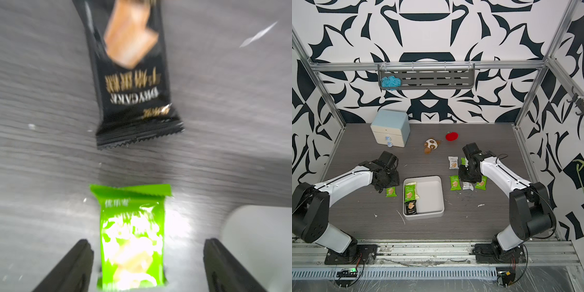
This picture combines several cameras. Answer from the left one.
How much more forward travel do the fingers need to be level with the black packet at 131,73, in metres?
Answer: 0.047m.
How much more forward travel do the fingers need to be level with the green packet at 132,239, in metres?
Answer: 0.019m.
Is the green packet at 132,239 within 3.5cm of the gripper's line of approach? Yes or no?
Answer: Yes.
